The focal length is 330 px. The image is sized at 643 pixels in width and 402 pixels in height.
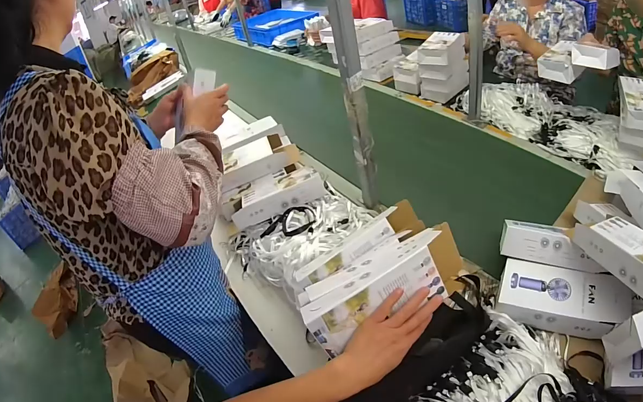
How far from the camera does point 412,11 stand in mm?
4628

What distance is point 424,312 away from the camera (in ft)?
1.378

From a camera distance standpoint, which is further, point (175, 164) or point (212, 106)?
point (212, 106)

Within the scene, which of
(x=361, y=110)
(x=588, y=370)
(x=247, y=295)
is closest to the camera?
(x=588, y=370)

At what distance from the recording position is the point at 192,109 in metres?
0.581

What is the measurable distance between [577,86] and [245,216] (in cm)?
214.9

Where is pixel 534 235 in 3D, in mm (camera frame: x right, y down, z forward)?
(362, 69, 488)

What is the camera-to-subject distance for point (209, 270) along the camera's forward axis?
2.079ft

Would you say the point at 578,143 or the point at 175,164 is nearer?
the point at 175,164

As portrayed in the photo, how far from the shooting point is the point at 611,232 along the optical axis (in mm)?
370

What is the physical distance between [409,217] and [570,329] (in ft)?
1.199

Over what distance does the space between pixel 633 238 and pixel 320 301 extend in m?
0.483

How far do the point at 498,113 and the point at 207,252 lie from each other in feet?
3.092

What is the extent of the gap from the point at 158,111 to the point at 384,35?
3.278 ft

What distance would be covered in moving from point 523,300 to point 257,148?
2.398 feet

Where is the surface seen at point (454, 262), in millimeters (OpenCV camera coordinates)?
(212, 103, 505)

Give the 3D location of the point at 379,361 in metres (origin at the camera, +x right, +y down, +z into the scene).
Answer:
(0.066, 0.203, 0.377)

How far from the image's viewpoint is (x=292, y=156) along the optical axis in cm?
90.2

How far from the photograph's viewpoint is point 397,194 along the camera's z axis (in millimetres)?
1164

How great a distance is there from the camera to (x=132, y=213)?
1.227 feet

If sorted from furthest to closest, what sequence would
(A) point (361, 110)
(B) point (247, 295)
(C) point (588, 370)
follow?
(B) point (247, 295)
(A) point (361, 110)
(C) point (588, 370)

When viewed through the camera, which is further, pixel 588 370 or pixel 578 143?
pixel 578 143

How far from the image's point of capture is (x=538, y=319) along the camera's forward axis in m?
0.434
